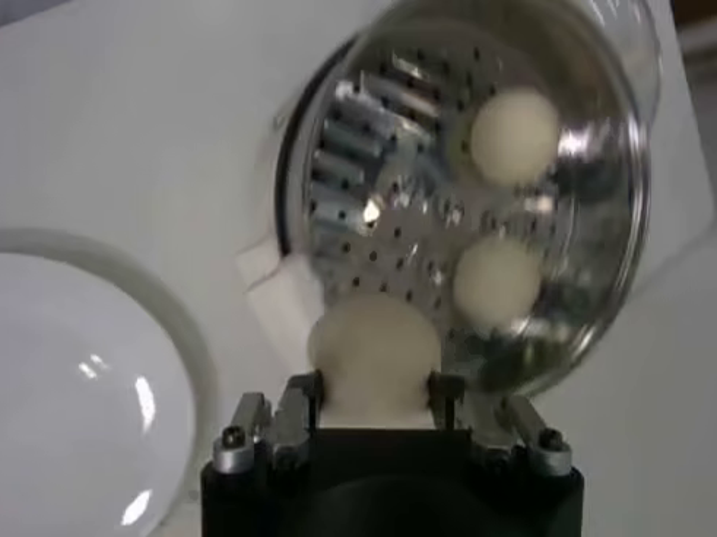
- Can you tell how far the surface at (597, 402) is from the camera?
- Approx. 60.3cm.
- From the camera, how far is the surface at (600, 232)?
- Approx. 39.7cm.
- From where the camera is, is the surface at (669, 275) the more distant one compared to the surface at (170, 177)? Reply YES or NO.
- YES.
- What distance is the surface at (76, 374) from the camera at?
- Approx. 43.3cm.
